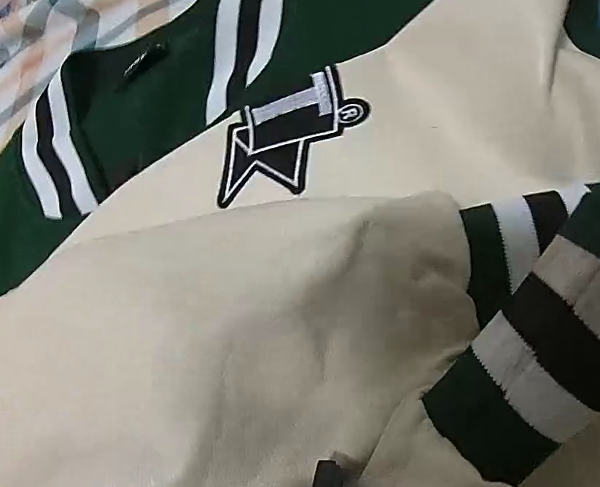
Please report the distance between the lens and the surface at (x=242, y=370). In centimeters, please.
about 12.6 centimeters
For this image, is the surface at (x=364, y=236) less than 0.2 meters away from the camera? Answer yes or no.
yes
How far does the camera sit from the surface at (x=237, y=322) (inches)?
about 5.2 inches
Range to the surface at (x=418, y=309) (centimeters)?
about 12.0 centimeters
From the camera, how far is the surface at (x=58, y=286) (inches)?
about 6.9 inches
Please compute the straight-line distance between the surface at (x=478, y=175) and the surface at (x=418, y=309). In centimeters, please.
about 5.9 centimeters
